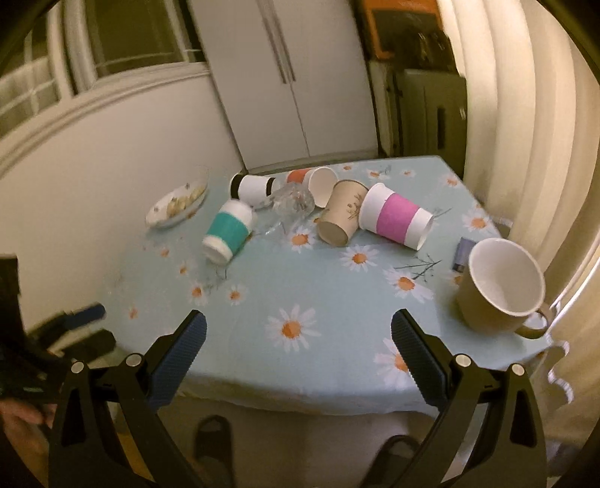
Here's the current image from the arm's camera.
**Question:** How wide is the plain tan paper cup located at [338, 221] where the fingers would close on it (centimeters)? Reply in plain English.
**Answer:** The real width of the plain tan paper cup located at [338, 221] is roughly 5.0 cm.

**Question:** Distance of the plain tan paper cup located at [338, 221] from the lens (centimeters)? Reply in plain English.
**Answer:** Along the camera's viewing axis, the plain tan paper cup located at [338, 221] is 30.5 cm out.

